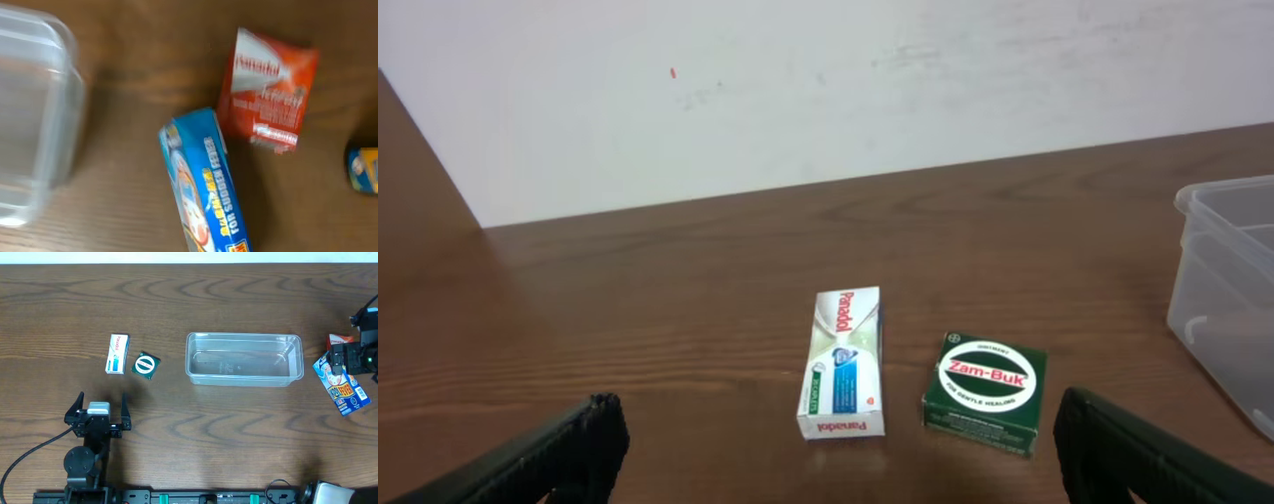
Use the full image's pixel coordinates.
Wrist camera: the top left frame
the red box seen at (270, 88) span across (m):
0.070
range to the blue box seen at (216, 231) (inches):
7.8
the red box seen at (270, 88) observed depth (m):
0.267
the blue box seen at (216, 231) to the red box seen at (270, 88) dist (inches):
5.2
